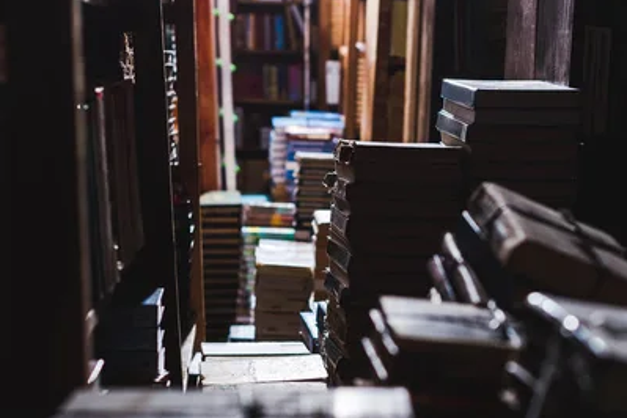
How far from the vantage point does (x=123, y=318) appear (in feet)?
11.1

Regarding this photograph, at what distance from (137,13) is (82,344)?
1841 mm

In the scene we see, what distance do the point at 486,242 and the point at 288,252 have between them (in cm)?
429

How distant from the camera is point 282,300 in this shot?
6321 mm

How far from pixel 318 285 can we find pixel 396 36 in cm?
186

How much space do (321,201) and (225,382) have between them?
294 centimetres

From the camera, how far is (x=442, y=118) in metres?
3.76

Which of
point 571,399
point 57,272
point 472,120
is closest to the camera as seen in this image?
point 571,399

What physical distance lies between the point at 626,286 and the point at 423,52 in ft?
10.0

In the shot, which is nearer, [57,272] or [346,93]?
[57,272]

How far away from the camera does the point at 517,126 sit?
11.0 feet

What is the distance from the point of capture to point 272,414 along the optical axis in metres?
1.94

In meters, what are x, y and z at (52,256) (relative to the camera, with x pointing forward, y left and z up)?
(2.03, 0.54, -0.10)

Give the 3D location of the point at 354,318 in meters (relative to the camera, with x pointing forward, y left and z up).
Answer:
(3.62, -0.15, -0.41)

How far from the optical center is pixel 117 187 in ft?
9.90

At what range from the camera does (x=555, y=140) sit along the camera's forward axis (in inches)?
132

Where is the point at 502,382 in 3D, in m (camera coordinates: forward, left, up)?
(2.11, -0.41, -0.38)

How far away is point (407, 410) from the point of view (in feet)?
6.48

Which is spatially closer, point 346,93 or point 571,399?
point 571,399

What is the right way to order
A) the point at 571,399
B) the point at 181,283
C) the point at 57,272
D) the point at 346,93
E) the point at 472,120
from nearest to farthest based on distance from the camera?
the point at 571,399 → the point at 57,272 → the point at 472,120 → the point at 181,283 → the point at 346,93

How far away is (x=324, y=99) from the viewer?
10015 millimetres

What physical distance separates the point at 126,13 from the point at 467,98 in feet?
4.18

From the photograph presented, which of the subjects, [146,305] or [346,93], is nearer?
[146,305]
